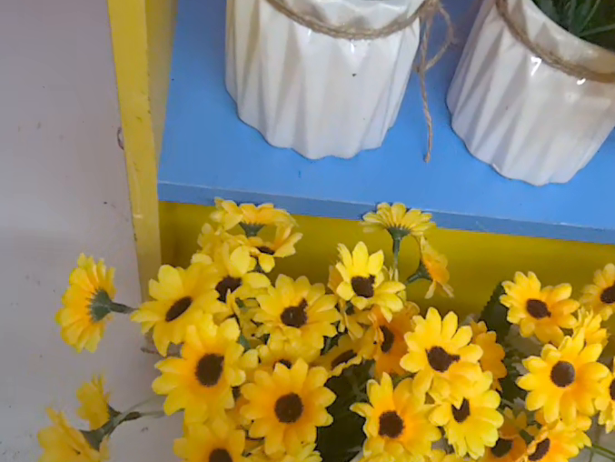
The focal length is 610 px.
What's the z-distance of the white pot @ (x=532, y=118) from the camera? about 30.2 centimetres
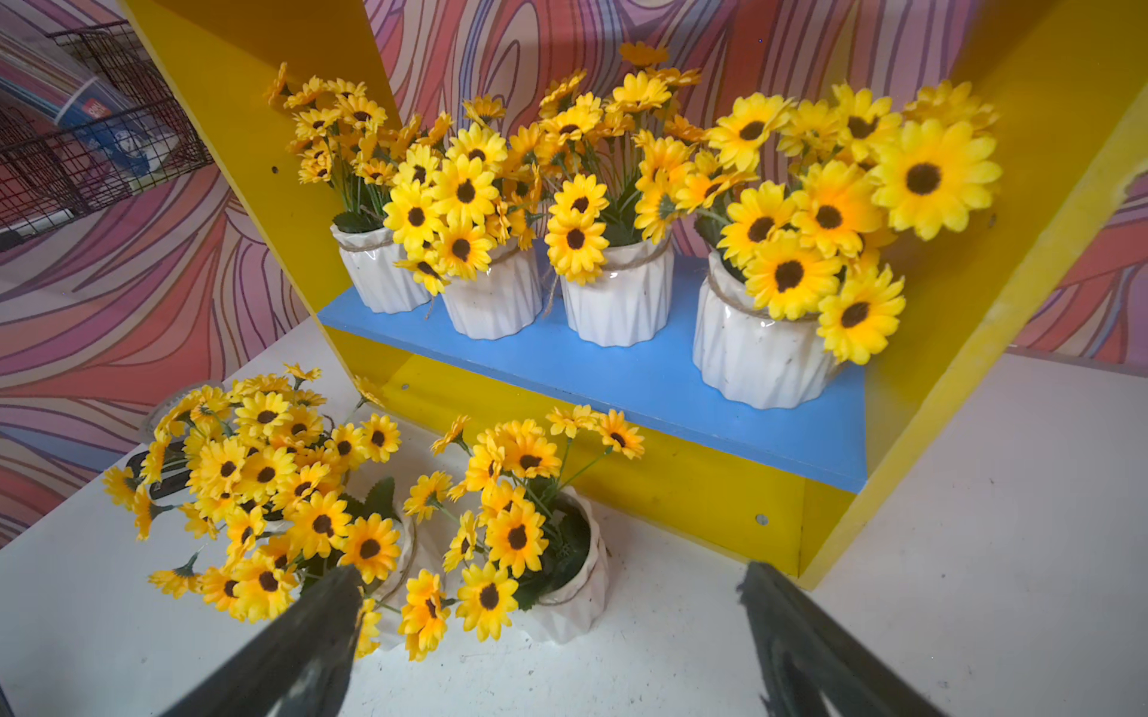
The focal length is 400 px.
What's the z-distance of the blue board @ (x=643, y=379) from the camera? about 30.9 centimetres
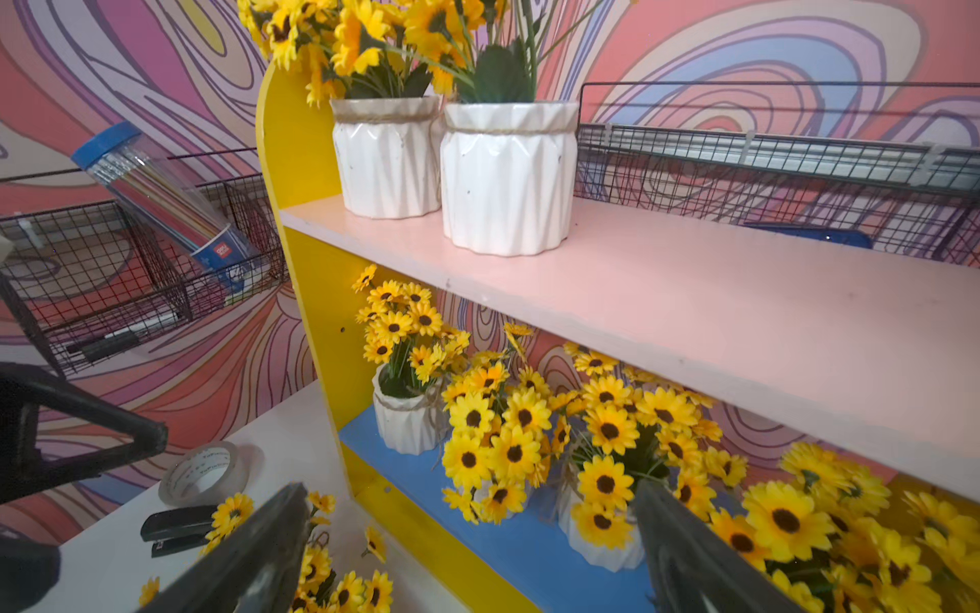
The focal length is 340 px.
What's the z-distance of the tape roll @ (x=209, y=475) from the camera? about 53.8 centimetres
